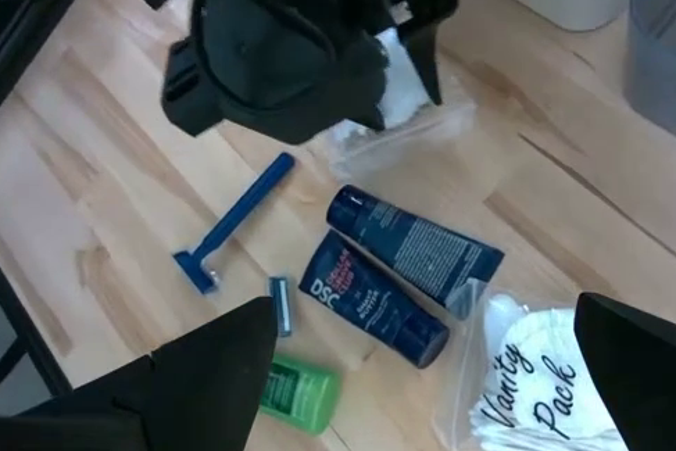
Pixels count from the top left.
Measured left/right from the fingertips, the green bottle at (301, 393) sits 6.5 centimeters to the left.
Relative to where the jaws point in the wrist view, the green bottle at (301, 393) is 11.9 centimeters down.
The fingertips would draw level with the green bottle at (301, 393) after a forward move of 12.0 centimeters.
